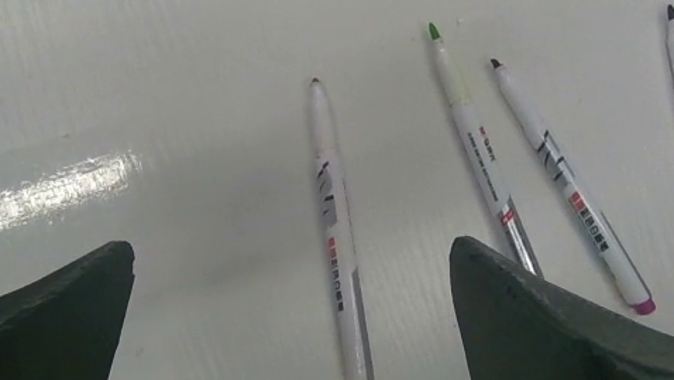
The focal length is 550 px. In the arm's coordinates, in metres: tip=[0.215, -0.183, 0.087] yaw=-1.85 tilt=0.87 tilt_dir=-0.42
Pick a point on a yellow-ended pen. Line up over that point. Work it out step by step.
Yellow-ended pen: pixel (337, 239)
Where the gripper would land: (268, 225)
Offset right in the picture: about 0.028 m
Offset up in the picture: about -0.006 m
Picture right, in the arm's axes = (cos(yaw), sin(yaw)) = (cos(-1.85), sin(-1.85)) = (-0.276, -0.961)
Picture up, in the arm's axes = (-sin(yaw), cos(yaw)) = (0.961, -0.276)
Move = offset right * picture right + offset up * picture up = 0.028 * (-0.276, -0.961) + (-0.006) * (0.961, -0.276) = (-0.013, -0.025) m
Target = tip + move = (0.215, -0.183) + (-0.013, -0.025) = (0.202, -0.208) m
Length of the move = sqrt((-0.013)^2 + (-0.025)^2) = 0.028 m
Lined up to begin with (within 0.02 m)? 0.028 >= 0.02, so no
